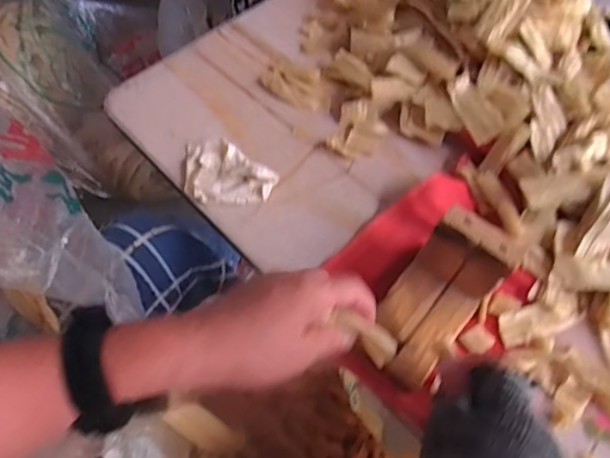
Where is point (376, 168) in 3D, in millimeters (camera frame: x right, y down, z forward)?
(65, -56, 500)

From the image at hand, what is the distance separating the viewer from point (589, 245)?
0.446 m

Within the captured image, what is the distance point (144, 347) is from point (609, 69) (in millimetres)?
482

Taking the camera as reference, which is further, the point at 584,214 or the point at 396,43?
the point at 396,43

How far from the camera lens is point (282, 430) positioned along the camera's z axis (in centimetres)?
62.8

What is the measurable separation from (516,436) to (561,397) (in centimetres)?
12.2

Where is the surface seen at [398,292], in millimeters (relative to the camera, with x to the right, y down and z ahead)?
(72, 49, 424)

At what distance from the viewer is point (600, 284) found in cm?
43.9

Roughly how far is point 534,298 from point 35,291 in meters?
0.400

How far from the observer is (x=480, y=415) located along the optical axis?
0.321 metres

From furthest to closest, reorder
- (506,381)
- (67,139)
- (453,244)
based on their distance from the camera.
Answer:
(67,139) → (453,244) → (506,381)

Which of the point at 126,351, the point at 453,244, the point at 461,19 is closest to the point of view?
the point at 126,351

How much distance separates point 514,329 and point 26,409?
345 millimetres

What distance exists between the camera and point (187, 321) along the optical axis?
31.6 centimetres

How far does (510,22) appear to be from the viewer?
1.674 ft

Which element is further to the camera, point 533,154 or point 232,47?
point 232,47

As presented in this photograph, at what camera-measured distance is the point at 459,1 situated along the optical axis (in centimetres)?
53.2

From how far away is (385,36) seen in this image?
1.802 ft

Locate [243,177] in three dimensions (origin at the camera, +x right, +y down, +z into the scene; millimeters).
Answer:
(-55, -46, 476)

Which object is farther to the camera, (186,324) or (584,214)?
(584,214)

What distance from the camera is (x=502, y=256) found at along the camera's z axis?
0.377 m

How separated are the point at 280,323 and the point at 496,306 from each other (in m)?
0.194

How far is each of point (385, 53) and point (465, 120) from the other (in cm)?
11.4
